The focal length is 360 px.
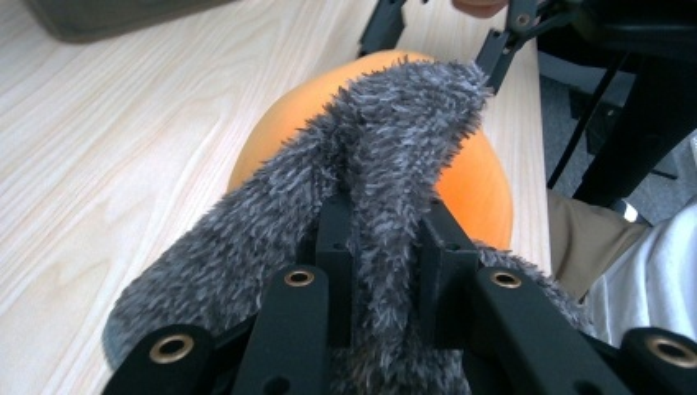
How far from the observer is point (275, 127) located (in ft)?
0.468

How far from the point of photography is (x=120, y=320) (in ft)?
0.285

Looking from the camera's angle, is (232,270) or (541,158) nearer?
(232,270)

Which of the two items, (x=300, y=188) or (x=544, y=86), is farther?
(x=544, y=86)

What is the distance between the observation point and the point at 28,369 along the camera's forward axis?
154 millimetres

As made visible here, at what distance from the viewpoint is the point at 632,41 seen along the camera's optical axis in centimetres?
27.9

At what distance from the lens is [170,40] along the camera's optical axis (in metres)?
0.282

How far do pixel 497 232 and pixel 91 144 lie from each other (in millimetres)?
238

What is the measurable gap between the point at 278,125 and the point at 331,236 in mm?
74

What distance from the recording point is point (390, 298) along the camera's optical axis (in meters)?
0.082

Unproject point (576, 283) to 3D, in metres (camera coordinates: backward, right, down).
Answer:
(-0.316, 0.203, 0.077)

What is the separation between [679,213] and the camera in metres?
0.315

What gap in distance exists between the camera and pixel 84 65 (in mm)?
257

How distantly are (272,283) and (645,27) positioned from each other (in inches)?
13.82

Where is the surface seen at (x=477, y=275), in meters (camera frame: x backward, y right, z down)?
(-0.073, 0.026, 0.016)

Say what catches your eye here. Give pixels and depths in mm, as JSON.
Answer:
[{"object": "grey fuzzy cloth", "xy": [387, 165], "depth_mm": 91}]

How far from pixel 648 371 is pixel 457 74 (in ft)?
0.263

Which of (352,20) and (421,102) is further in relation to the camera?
(352,20)
